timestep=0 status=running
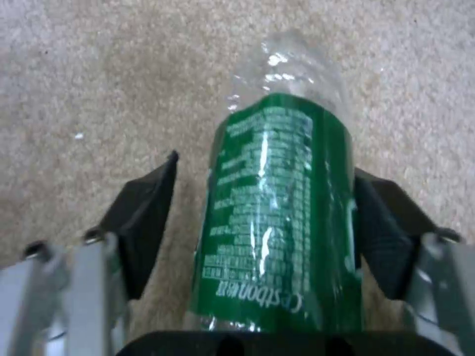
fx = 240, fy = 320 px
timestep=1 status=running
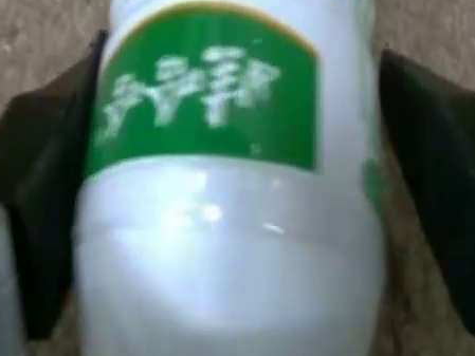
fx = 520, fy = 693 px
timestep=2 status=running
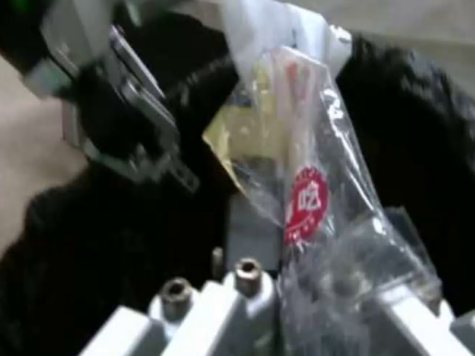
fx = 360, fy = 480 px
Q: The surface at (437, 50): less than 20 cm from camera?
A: no
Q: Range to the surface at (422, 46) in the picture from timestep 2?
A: Along the camera's viewing axis, the surface at (422, 46) in the picture from timestep 2 is 44.2 cm out.
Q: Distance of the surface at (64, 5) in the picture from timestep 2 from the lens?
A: The surface at (64, 5) in the picture from timestep 2 is at a depth of 17.3 cm.
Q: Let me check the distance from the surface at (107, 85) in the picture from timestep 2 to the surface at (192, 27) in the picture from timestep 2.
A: The Euclidean distance from the surface at (107, 85) in the picture from timestep 2 to the surface at (192, 27) in the picture from timestep 2 measures 45.8 cm.
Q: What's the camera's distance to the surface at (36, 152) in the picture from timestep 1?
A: Seen from the camera, the surface at (36, 152) in the picture from timestep 1 lies at a depth of 9.0 cm.
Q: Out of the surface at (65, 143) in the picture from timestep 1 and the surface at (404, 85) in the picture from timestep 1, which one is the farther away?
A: Ranking the surface at (65, 143) in the picture from timestep 1 and the surface at (404, 85) in the picture from timestep 1 by depth, the farther comes out as the surface at (404, 85) in the picture from timestep 1.
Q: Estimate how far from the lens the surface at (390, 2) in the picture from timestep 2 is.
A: The depth of the surface at (390, 2) in the picture from timestep 2 is 43.9 cm.
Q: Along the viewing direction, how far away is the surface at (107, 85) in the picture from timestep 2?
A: The surface at (107, 85) in the picture from timestep 2 lies at roughly 18.5 cm from the camera.
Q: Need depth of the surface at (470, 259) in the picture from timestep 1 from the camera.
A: As far as I can tell, the surface at (470, 259) in the picture from timestep 1 is 9.6 cm from the camera.
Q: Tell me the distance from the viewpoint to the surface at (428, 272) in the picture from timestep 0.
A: Looking through the camera, the surface at (428, 272) in the picture from timestep 0 is about 7.7 cm away.
